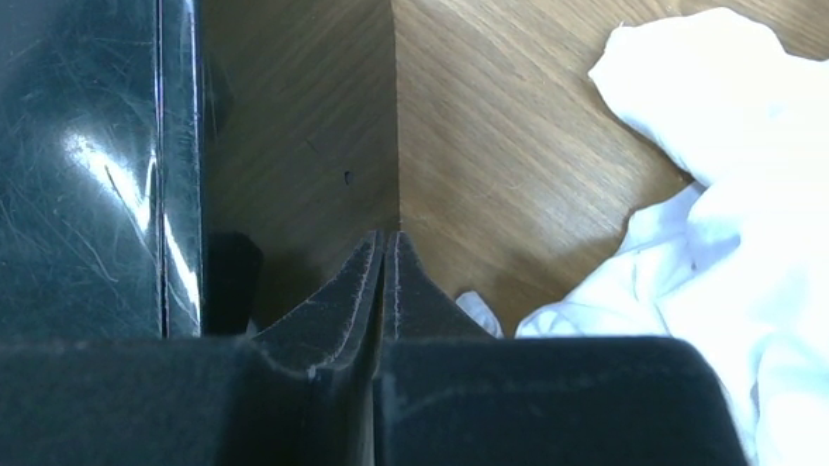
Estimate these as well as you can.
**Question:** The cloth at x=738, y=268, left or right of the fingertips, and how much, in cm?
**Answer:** Estimate: 12.1 cm to the right.

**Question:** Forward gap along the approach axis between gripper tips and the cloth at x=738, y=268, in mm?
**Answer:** 15 mm.

